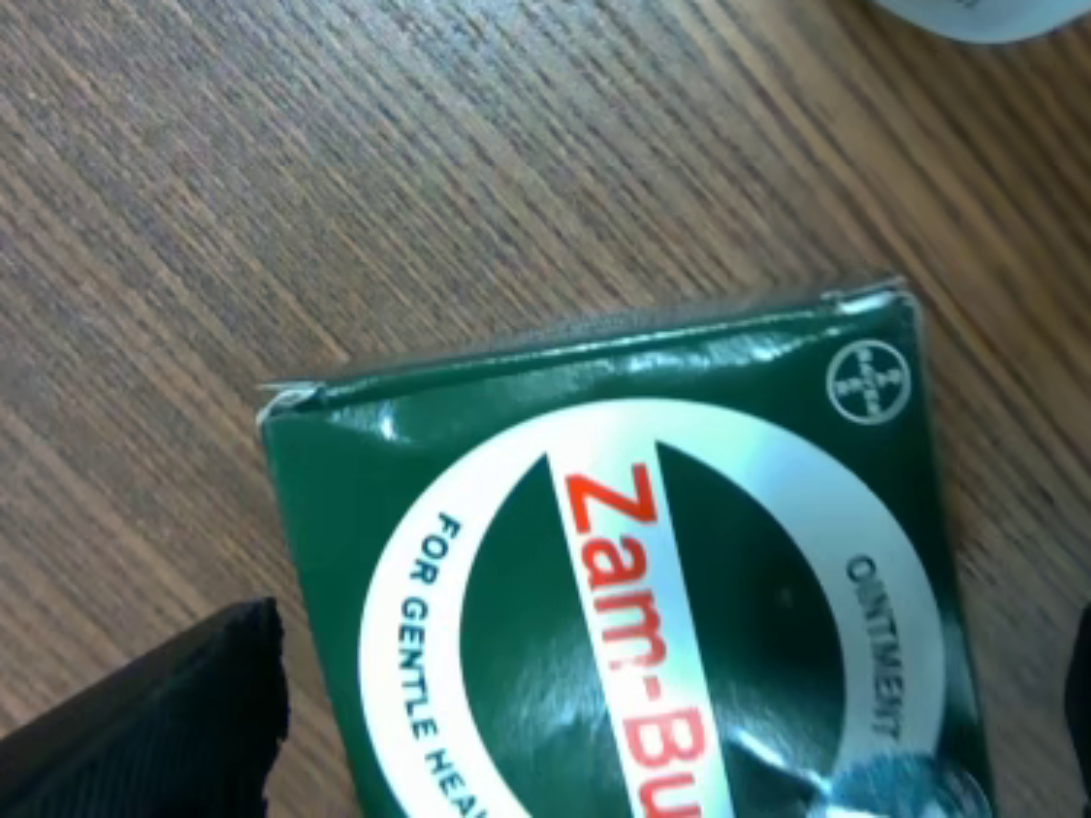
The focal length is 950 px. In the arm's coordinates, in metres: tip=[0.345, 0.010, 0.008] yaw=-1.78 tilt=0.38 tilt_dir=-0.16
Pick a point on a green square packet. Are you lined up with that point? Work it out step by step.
Green square packet: at (612, 510)
Spot straight below the gripper: (673, 653)
Error right in the image: about -0.005 m
Error up in the image: about 0.015 m
Image right, in the arm's axes = (cos(yaw), sin(yaw)) = (cos(-1.78), sin(-1.78)) = (-0.208, -0.978)
Image up, in the arm's axes = (-sin(yaw), cos(yaw)) = (0.978, -0.208)
Move = error right * image right + error up * image up = -0.005 * (-0.208, -0.978) + 0.015 * (0.978, -0.208) = (0.016, 0.002) m
Goal = tip + move = (0.345, 0.010) + (0.016, 0.002) = (0.361, 0.012) m
Length of the move = sqrt(0.016^2 + 0.002^2) = 0.016 m
Lined up (within 0.02 m)? 0.016 < 0.02, so yes
